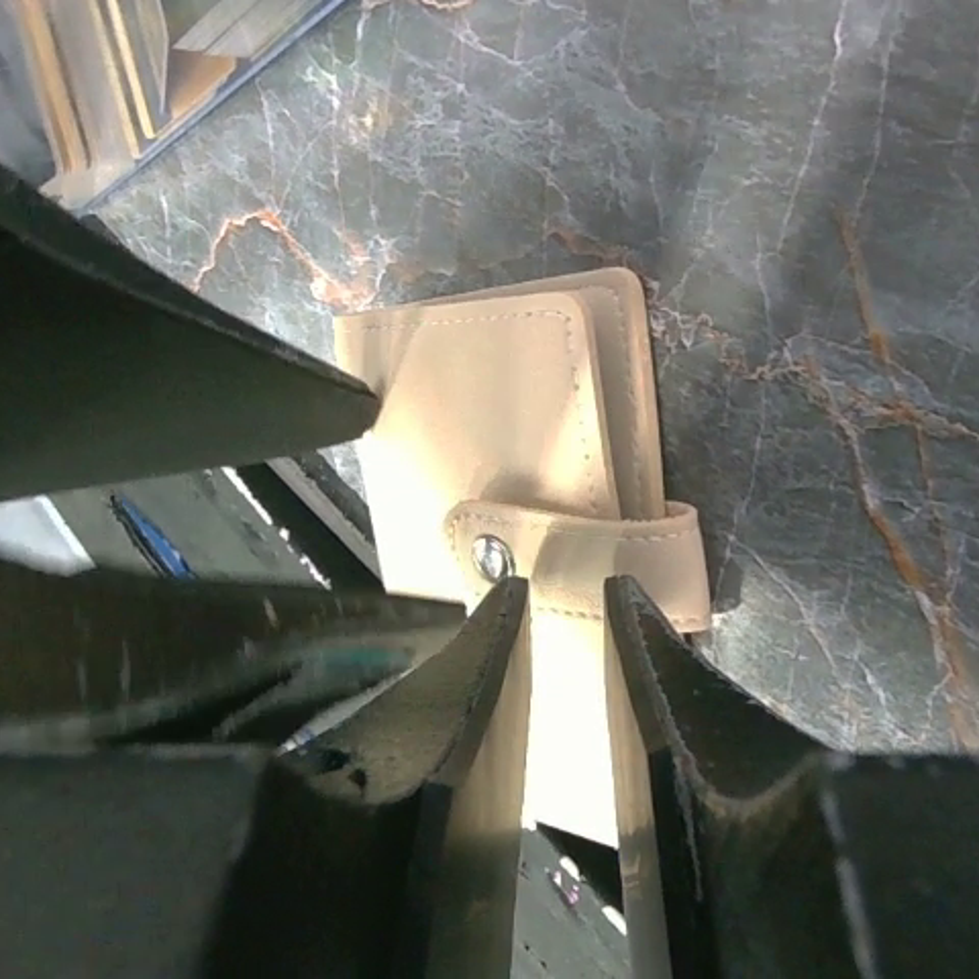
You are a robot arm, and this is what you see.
**Is 15 mm more than the distance from the fingertips to the beige card holder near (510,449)?**
no

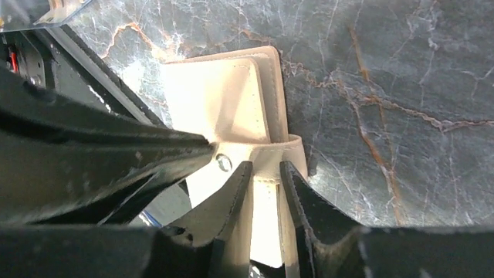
**Is 66 mm more than the distance from the fingertips to the beige card holder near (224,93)?**
yes

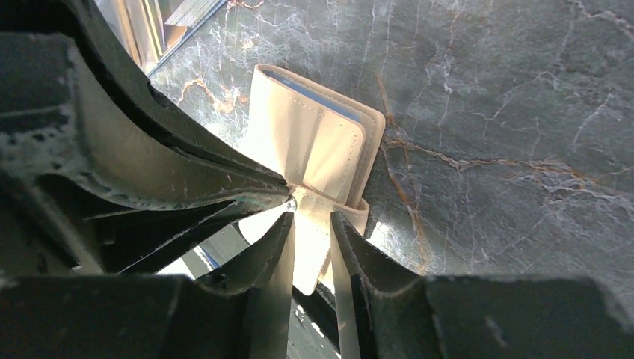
**Is 20 mm more than the distance from the fingertips to the beige card holder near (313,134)?**
no

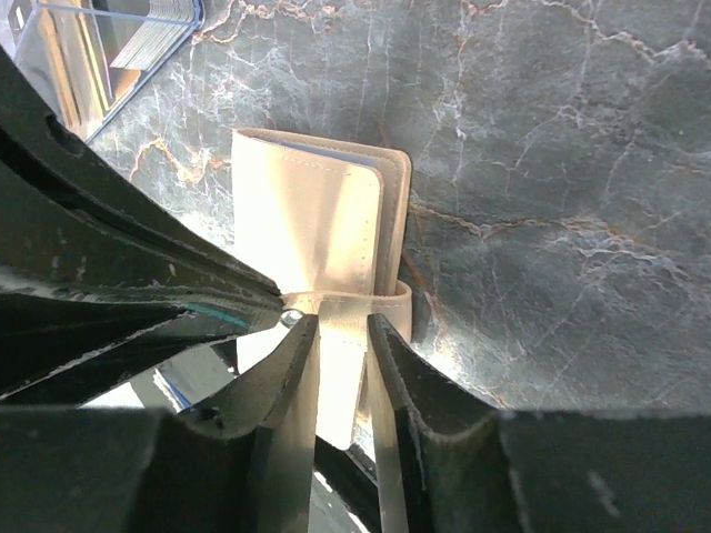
**Is 80 mm more than the distance from the fingertips to the beige card holder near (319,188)?**
yes

